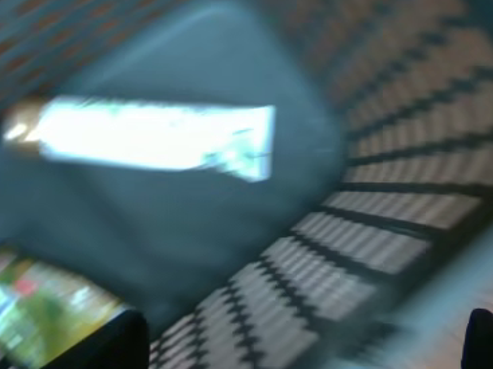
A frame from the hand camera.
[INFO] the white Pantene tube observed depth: 14.4in
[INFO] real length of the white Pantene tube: 8.5in
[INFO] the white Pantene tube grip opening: 2.2in
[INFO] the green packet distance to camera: 13.1in
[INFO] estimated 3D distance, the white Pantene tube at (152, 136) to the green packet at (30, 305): 6.3in
